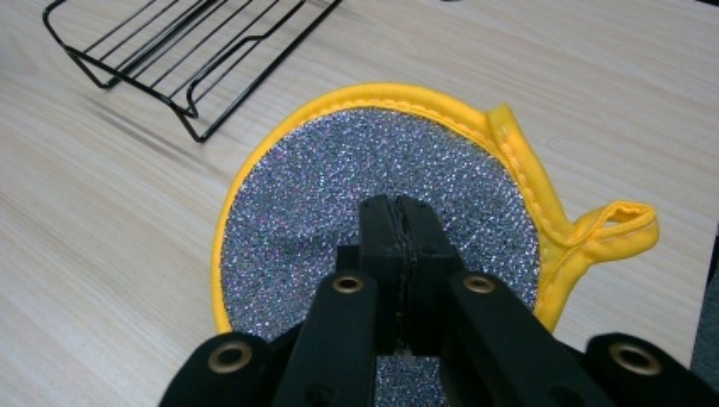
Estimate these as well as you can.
Between pixel x=492, y=44 and pixel x=190, y=238, the nearer to the camera turns out to be pixel x=190, y=238.
Comparing pixel x=151, y=168 and pixel x=558, y=270, the smaller distance from the camera belongs to pixel x=558, y=270.
The z-distance from the camera to pixel x=648, y=275 is 8.5 inches.
The z-distance from the camera to pixel x=121, y=387 is 7.8 inches.
